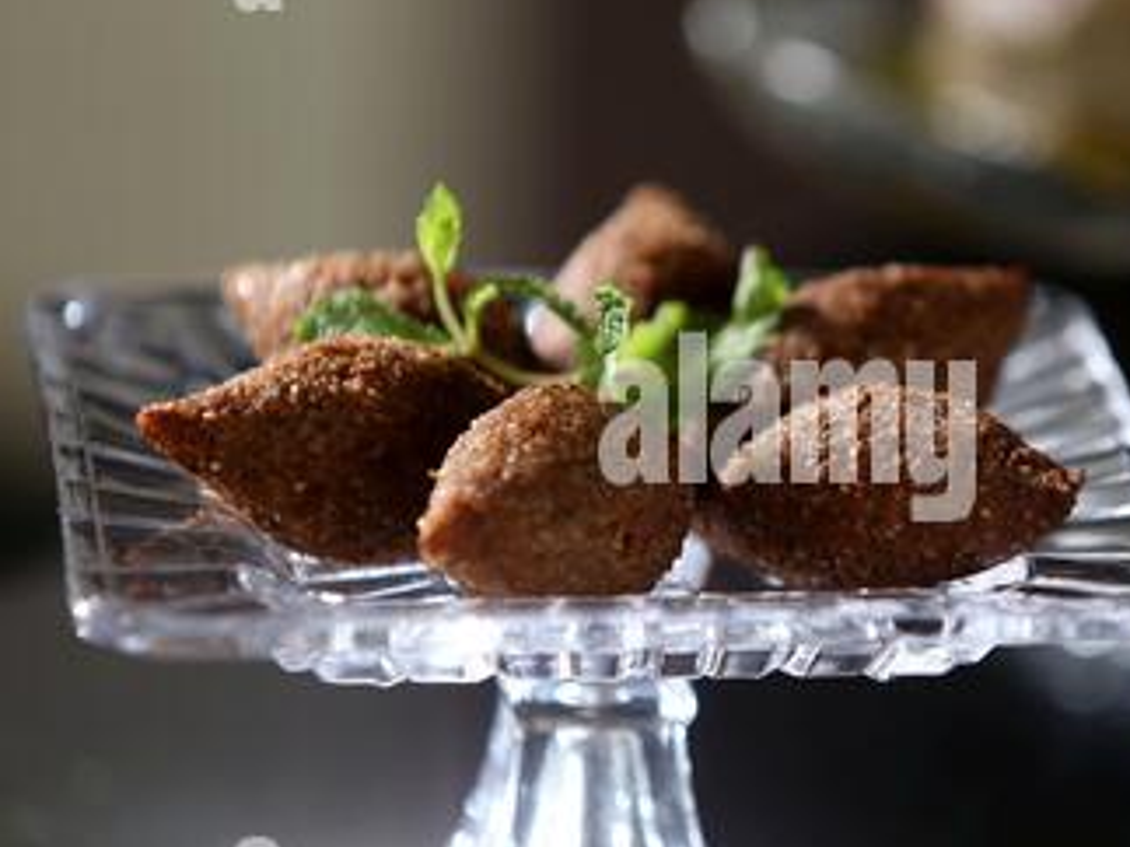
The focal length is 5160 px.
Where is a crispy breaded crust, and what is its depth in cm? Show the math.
Location: (879, 509)
Endpoints: (701, 505), (1079, 488)
Span in pixels = √((1079 − 701)² + (505 − 488)²) = 378 px
Real span ≈ 6.9 cm
Depth = focal length × real span / span in pixels = 5160 × 6.9 / 378 = 94.2 cm
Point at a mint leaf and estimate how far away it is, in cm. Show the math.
Location: (442, 250)
Endpoints: (439, 183), (456, 341)
Span in pixels = √((456 − 439)² + (341 − 183)²) = 159 px
Real span ≈ 3.0 cm
Depth = focal length × real span / span in pixels = 5160 × 3.0 / 159 = 97.4 cm
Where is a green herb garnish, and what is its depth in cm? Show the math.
Location: (470, 309)
Endpoints: (320, 299), (627, 330)
Span in pixels = √((627 − 320)² + (330 − 299)²) = 309 px
Real span ≈ 5.9 cm
Depth = focal length × real span / span in pixels = 5160 × 5.9 / 309 = 98.5 cm
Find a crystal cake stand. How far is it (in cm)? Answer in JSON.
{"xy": [575, 663], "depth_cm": 93.3}
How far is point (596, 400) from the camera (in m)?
0.947
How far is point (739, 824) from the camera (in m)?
1.143
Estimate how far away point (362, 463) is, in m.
0.951
